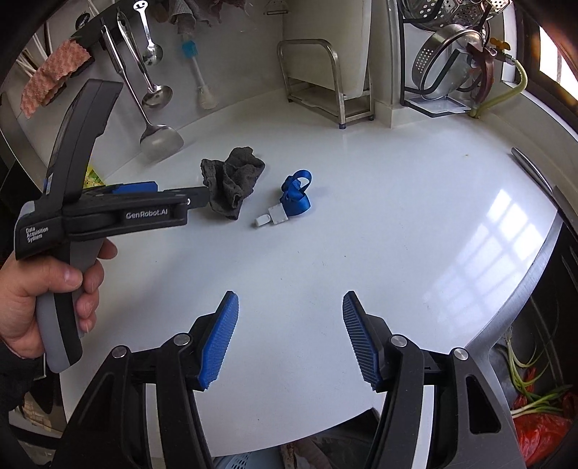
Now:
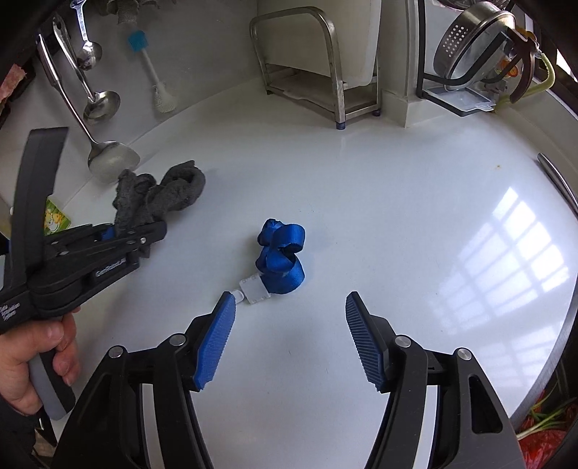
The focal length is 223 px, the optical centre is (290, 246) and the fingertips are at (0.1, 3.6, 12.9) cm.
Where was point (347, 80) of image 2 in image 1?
[346, 93]
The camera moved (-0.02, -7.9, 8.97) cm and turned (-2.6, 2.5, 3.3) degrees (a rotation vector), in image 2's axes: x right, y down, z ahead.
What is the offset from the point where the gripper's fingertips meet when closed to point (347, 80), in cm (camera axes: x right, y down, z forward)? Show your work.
Same point in image 1: (346, 93)
Lens distortion: significant, but it mostly cancels in the depth
Without the rotation = (346, 93) rotated by (2.6, -2.5, -3.3) degrees = (328, 76)
Parallax in x = 328 - 347 = -19 px
Pixels from centre = 328 - 290 = 38 px
Depth = (focal length × move right - pixels from centre × move ahead) / parallax = (223 × (-0.02) - 38 × 8.97) / (-19) = (-4.46 - 340.86) / (-19) = -345.32 / (-19) = 18.2 cm
Right of the camera ≈ 6.1 cm
Down from the camera ≈ -17.5 cm
Offset = (right, down, depth) - fingertips = (6.1, -17.5, 18.2) - (0.1, 3.6, 12.9) = (6.0, -21.1, 5.3) cm
Between the fingers? no
